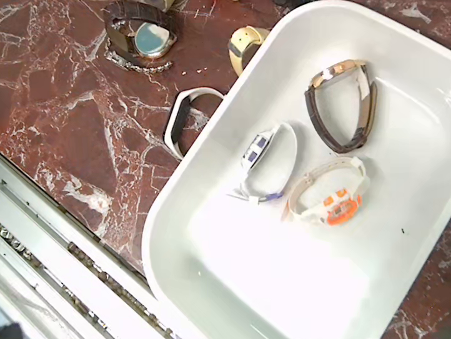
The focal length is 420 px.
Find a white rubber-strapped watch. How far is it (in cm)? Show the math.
Position in the image: (337, 205)
Edge pixels: (301, 178), (361, 199)
Size in the image = √((361 - 301)² + (199 - 178)²) = 64 px
Actual size ≈ 5.1 cm
Distance from the camera = focal length · actual size / size in the image = 420 · 5.1 / 64 = 33.5 cm
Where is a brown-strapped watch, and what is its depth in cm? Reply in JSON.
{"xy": [353, 67], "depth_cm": 33.6}
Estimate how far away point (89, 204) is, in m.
0.391
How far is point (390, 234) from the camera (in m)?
0.318
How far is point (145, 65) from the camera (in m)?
0.422
